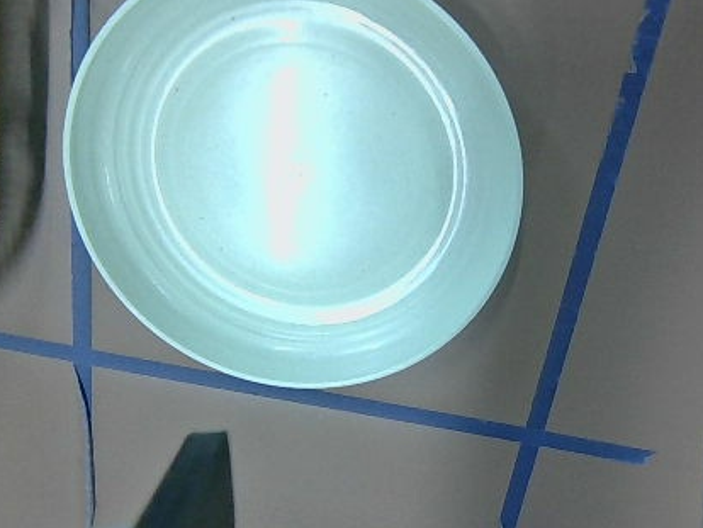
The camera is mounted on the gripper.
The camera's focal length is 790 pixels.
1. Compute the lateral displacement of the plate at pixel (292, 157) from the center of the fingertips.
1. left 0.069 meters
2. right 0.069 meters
1
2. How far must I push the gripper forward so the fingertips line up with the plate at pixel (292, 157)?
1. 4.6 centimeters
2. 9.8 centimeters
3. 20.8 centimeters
3
